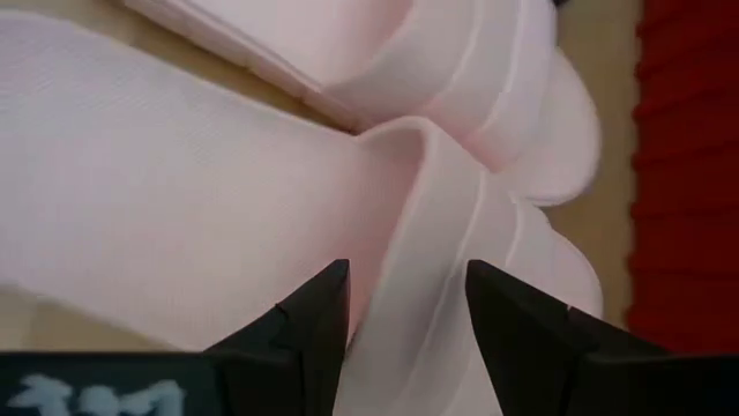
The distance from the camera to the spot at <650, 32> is 9.3 in.
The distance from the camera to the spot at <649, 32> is 9.3 in.
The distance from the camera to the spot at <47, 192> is 4.8 in.
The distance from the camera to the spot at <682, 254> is 7.4 in.
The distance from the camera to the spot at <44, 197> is 4.7 in.
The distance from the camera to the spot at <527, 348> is 2.8 in.
